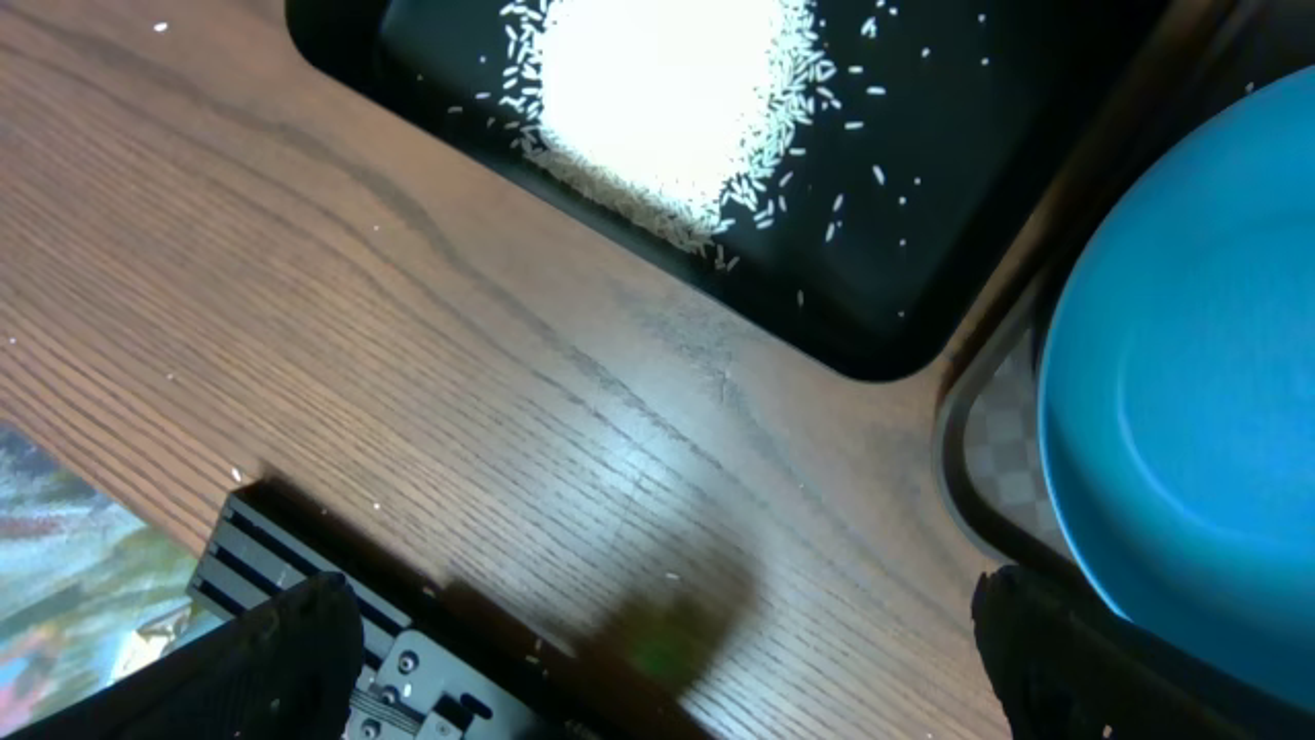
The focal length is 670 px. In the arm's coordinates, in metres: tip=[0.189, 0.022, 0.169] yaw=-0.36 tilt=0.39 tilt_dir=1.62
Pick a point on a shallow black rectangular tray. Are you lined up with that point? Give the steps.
Shallow black rectangular tray: pixel (974, 124)
Going straight down, the gripper lands at: (733, 412)
Error right in the picture ≈ 0.087 m
Error up in the picture ≈ 0.111 m
Picture right, in the arm's axes = (cos(yaw), sin(yaw)) = (cos(-0.36), sin(-0.36)) = (0.936, -0.352)
Picture up, in the arm's axes = (-sin(yaw), cos(yaw)) = (0.352, 0.936)
Move = error right · picture right + error up · picture up = 0.087 · (0.936, -0.352) + 0.111 · (0.352, 0.936) = (0.121, 0.073) m
Goal = tip + move = (0.189, 0.022) + (0.121, 0.073) = (0.310, 0.095) m
Distance to move = √(0.121² + 0.073²) = 0.141 m
Lined up (within 0.02 m)? 0.141 ≥ 0.02, so no
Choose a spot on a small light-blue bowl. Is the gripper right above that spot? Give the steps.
Small light-blue bowl: pixel (1176, 424)
Going straight down, the gripper lands at: (733, 412)
Error right in the picture ≈ 0.161 m
Error up in the picture ≈ 0.003 m
Picture right, in the arm's axes = (cos(yaw), sin(yaw)) = (cos(-0.36), sin(-0.36)) = (0.936, -0.352)
Picture up, in the arm's axes = (-sin(yaw), cos(yaw)) = (0.352, 0.936)
Move = error right · picture right + error up · picture up = 0.161 · (0.936, -0.352) + 0.003 · (0.352, 0.936) = (0.152, -0.054) m
Goal = tip + move = (0.189, 0.022) + (0.152, -0.054) = (0.341, -0.032) m
Distance to move = √(0.152² + (-0.054)²) = 0.161 m
Lined up (within 0.02 m)? 0.161 ≥ 0.02, so no
